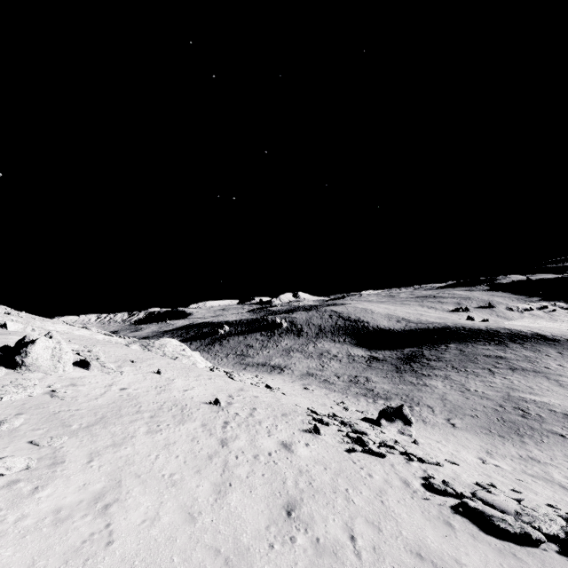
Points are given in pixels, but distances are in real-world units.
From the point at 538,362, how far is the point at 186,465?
198 ft

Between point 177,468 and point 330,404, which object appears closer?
point 177,468

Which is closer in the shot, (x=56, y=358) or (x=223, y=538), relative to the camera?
(x=223, y=538)

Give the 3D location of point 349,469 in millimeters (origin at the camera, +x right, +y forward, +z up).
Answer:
(3024, 13164, -8618)

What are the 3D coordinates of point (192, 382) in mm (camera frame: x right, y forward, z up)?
(-7631, 23594, -8221)

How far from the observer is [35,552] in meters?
6.66

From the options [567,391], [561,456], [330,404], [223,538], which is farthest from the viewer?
[567,391]

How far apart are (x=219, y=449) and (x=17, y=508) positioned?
701 centimetres

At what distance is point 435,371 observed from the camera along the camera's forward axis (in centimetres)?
4897

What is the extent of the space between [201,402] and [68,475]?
32.0 ft

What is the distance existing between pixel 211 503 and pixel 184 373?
18321 millimetres

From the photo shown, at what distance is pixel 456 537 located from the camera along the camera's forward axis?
948 cm

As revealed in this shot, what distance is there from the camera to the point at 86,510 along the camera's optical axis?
321 inches

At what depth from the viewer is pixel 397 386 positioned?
1705 inches

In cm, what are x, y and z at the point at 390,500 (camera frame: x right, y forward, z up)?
(415, 1112, -847)

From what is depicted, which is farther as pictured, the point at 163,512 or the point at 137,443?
the point at 137,443

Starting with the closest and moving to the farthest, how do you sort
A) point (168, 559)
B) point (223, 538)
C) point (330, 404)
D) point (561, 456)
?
point (168, 559), point (223, 538), point (561, 456), point (330, 404)

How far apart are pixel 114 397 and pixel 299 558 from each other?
545 inches

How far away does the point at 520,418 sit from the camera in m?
28.0

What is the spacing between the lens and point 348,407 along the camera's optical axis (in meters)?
30.8

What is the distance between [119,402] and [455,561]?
16.6 meters

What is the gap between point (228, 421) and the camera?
16453 mm

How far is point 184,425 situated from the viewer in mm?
14875
